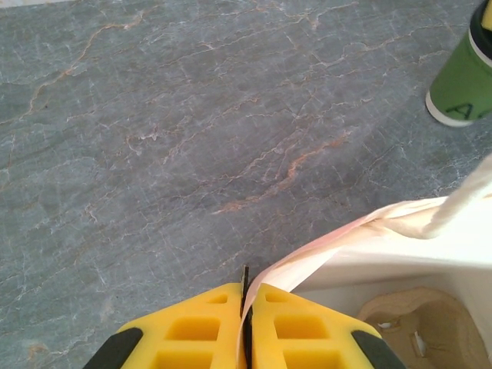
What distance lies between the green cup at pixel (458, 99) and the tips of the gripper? 335 mm
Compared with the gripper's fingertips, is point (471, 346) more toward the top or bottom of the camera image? bottom
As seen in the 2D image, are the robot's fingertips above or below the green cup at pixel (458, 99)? below
